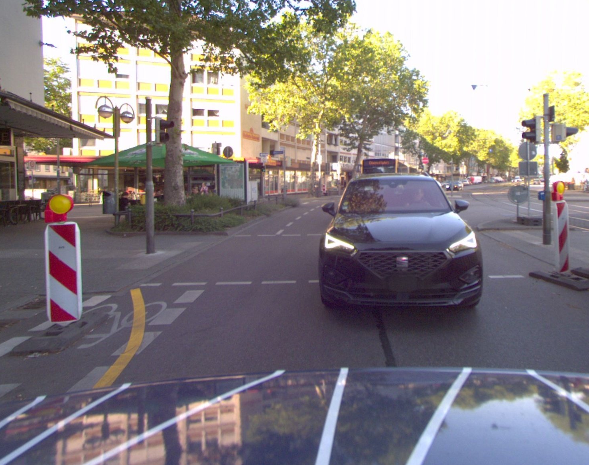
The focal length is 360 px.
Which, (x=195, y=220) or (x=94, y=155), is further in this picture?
(x=94, y=155)

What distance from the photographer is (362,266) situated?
3.55 meters

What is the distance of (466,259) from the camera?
12.1 ft

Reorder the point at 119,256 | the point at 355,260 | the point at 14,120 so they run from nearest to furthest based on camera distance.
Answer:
the point at 355,260 → the point at 119,256 → the point at 14,120

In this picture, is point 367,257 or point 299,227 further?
point 299,227

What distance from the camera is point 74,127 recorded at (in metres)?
14.2

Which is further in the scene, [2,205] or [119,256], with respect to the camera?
[2,205]

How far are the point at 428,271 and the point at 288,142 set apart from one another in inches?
1622

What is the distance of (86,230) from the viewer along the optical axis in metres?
13.6

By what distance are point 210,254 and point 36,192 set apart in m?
31.2

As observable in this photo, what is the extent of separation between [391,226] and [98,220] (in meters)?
15.5

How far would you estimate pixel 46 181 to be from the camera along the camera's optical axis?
6709 centimetres

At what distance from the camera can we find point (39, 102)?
16877mm

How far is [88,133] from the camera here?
51.6 ft

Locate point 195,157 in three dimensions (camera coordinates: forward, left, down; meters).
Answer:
(14.88, 3.85, -3.03)

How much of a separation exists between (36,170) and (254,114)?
17132 millimetres

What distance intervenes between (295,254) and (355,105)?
73.9ft

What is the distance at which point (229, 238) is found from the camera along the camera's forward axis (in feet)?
35.7

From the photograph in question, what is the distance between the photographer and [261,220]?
47.6ft

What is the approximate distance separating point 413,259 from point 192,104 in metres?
31.8

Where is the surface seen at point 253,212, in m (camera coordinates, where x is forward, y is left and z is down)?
(15.23, 1.58, -0.87)

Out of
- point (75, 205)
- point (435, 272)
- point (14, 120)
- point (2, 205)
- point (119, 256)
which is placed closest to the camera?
point (435, 272)

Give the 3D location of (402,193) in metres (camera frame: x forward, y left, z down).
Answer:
(5.08, -1.59, -0.56)
